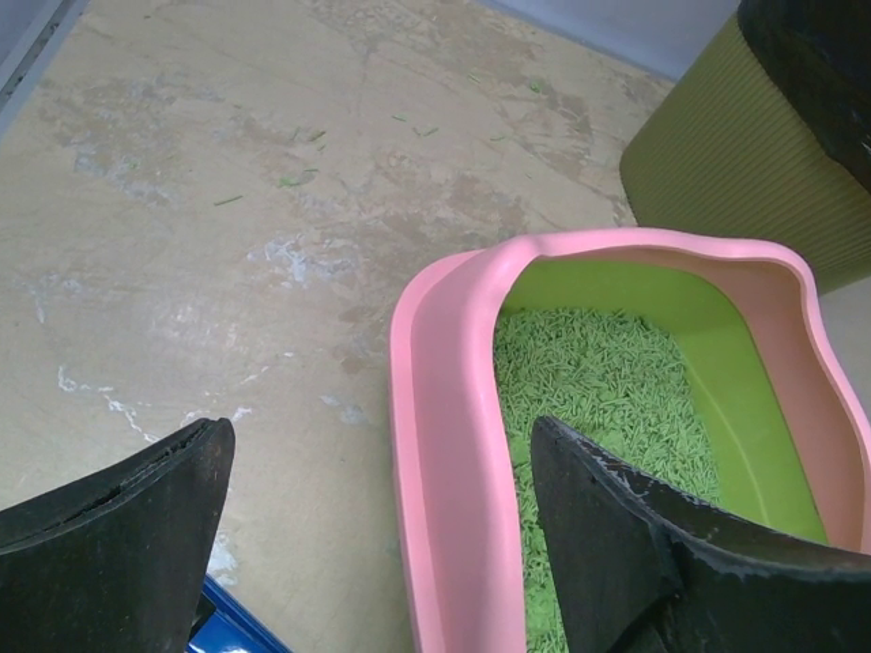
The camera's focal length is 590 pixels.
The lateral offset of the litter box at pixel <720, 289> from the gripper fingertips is 21.9 centimetres right.
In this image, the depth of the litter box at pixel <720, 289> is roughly 39.5 centimetres.
